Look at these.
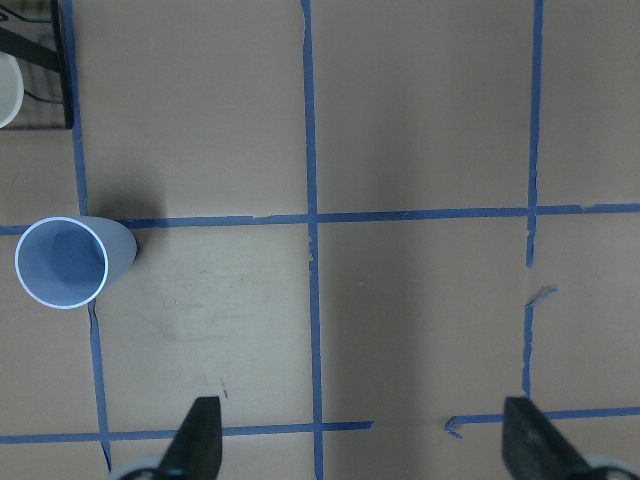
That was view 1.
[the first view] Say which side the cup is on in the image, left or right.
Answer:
left
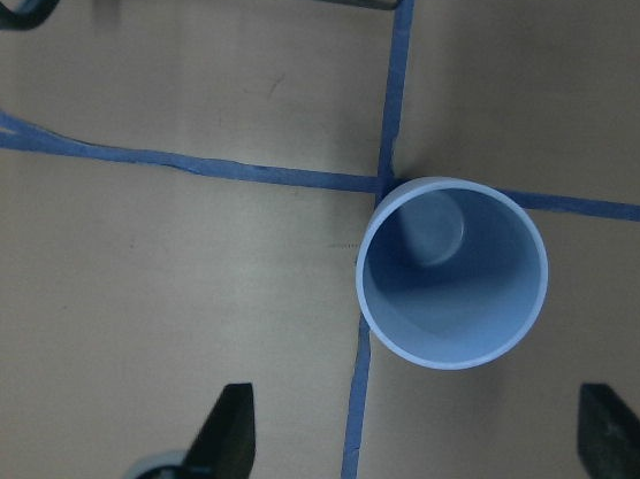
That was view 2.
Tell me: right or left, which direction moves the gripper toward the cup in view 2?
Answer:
right
